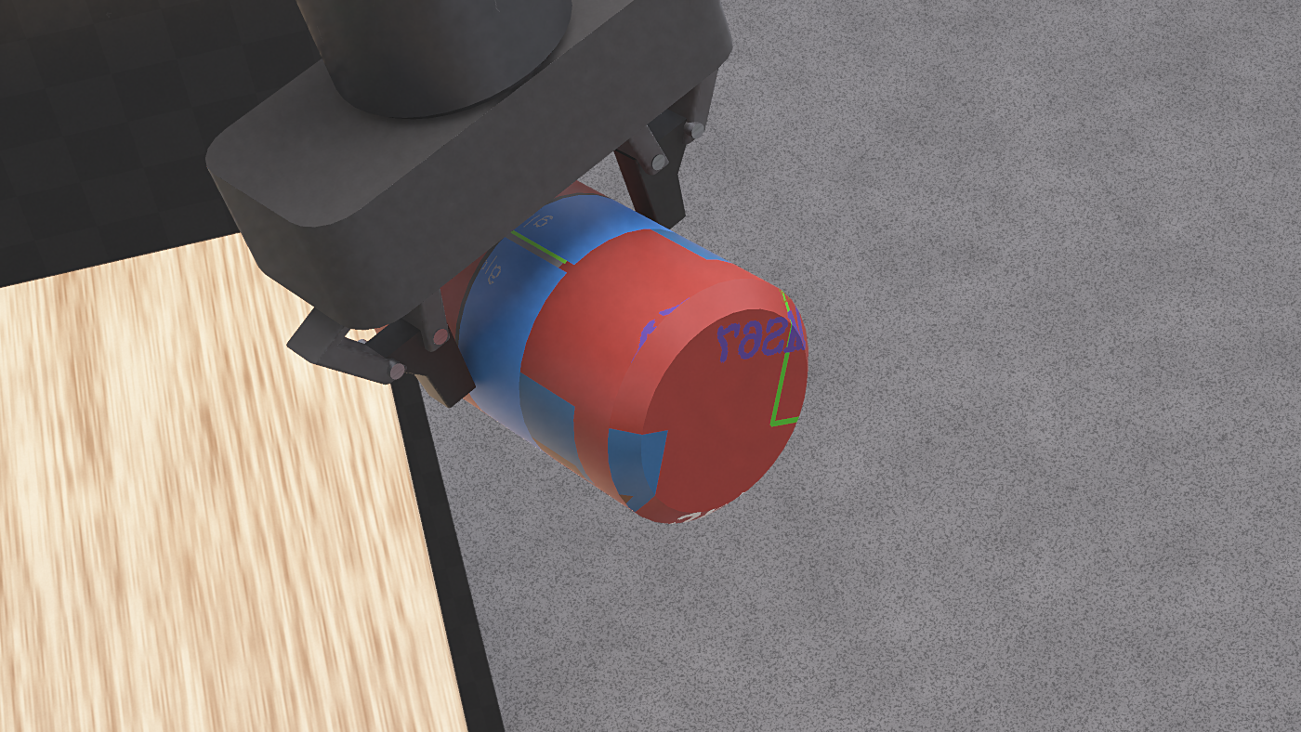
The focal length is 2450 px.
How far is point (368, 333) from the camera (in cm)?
107.5
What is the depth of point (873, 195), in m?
2.022
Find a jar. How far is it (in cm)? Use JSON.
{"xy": [631, 355], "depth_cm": 61.4}
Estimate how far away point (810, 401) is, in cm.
188.7
